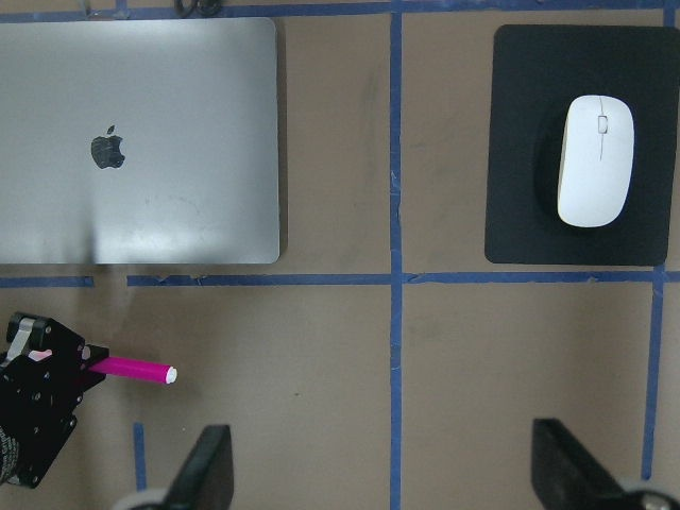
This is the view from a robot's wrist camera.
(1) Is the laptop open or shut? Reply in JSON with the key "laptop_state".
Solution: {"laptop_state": "shut"}
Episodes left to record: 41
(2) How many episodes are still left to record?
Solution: There are 41 episodes left to record.
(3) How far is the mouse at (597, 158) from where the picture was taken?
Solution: 16.2 inches
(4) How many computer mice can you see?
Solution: Just one.
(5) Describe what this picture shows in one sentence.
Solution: A tan surface marked out with blue tape holds a silver laptop and a white mouse on a black mat, while a black mechanical device at the left has a bright pink rod sticking out of it.
